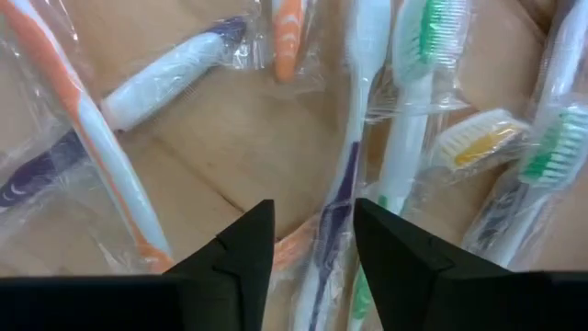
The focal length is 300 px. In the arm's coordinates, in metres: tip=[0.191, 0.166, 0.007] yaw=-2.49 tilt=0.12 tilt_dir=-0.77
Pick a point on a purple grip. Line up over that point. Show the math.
Purple grip: pixel (33, 176)
Going straight down, the gripper lands at: (318, 199)
Offset right in the image ≈ -0.116 m
Offset up in the image ≈ 0.010 m
Image right, in the arm's axes = (cos(yaw), sin(yaw)) = (cos(-2.49), sin(-2.49)) = (-0.795, -0.606)
Image up, in the arm's axes = (-sin(yaw), cos(yaw)) = (0.606, -0.795)
Move = offset right × image right + offset up × image up = -0.116 × (-0.795, -0.606) + 0.010 × (0.606, -0.795) = (0.098, 0.062) m
Goal = tip + move = (0.191, 0.166) + (0.098, 0.062) = (0.289, 0.228) m
Length of the move = √(0.098² + 0.062²) = 0.116 m
Lined up to begin with (within 0.02 m)? 0.116 ≥ 0.02, so no
